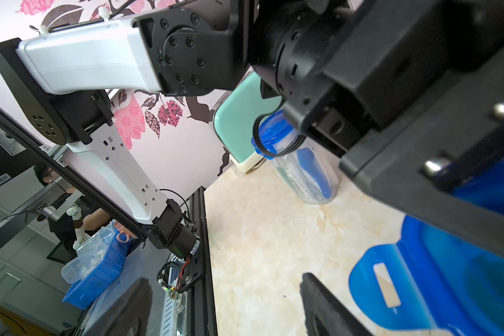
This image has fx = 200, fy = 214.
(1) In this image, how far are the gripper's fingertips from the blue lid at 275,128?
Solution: approximately 23.2 cm
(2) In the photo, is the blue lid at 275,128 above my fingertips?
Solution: yes
